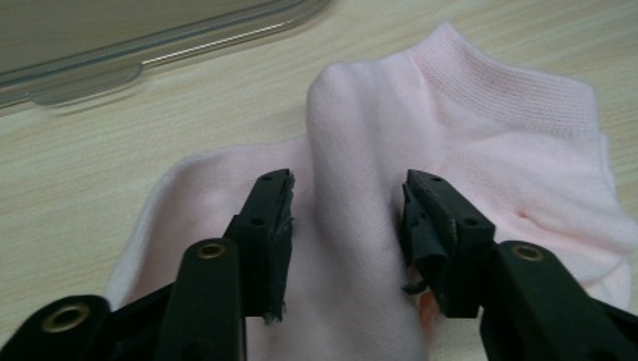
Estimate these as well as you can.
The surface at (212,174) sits 104 millimetres from the camera.
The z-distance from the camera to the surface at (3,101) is 132 millimetres.
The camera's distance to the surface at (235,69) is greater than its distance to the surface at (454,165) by 27 millimetres.
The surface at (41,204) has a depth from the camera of 120 millimetres.
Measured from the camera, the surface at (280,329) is 90 millimetres away.
